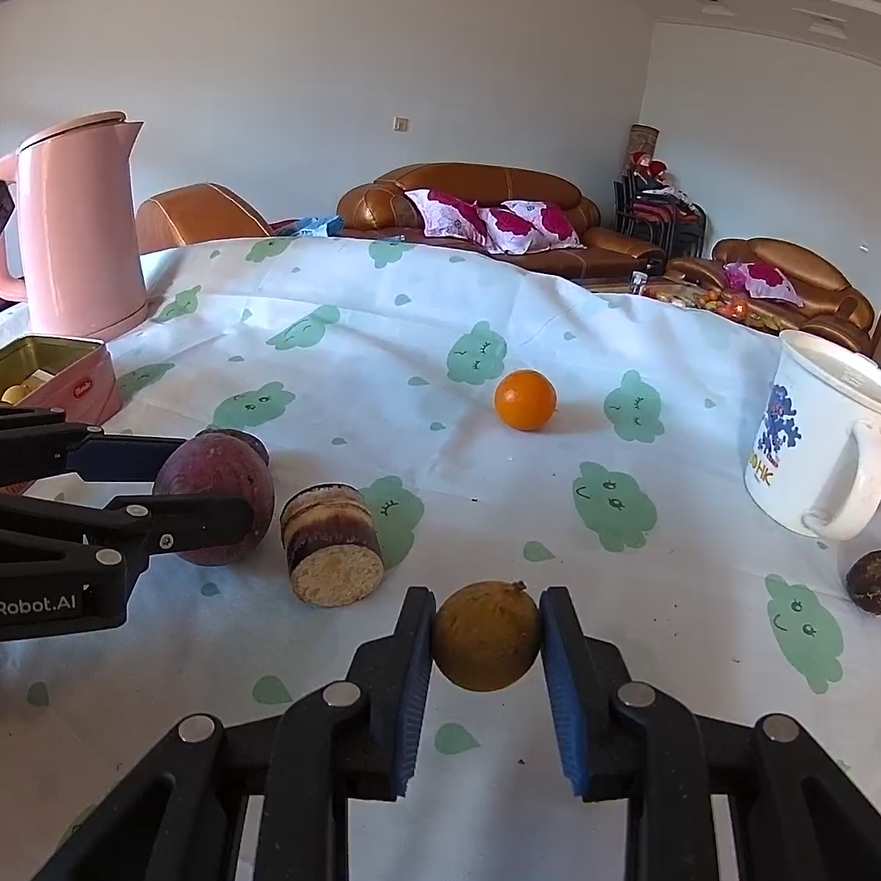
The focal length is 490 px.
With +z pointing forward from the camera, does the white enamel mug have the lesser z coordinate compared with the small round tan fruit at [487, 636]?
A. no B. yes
A.
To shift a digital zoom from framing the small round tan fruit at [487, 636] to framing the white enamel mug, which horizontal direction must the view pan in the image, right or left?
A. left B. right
B.
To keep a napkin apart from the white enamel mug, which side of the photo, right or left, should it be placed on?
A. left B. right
A.
